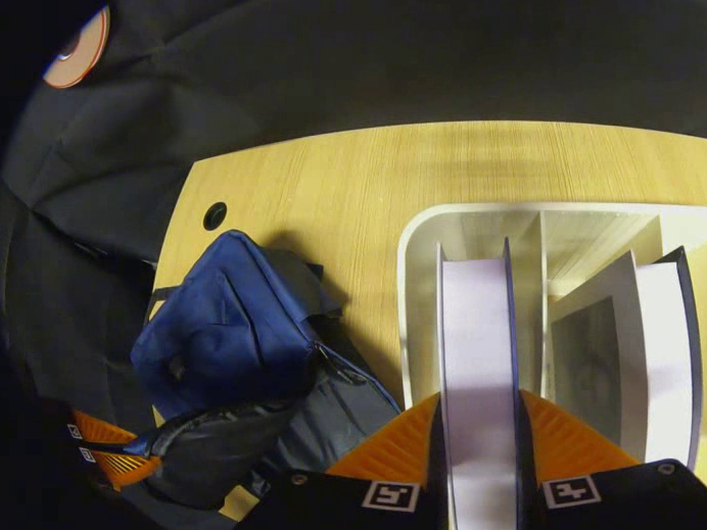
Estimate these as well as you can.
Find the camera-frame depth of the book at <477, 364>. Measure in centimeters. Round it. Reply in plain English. Depth: 13cm.
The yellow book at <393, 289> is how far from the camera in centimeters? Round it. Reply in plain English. No yellow book in view, so I can't say.
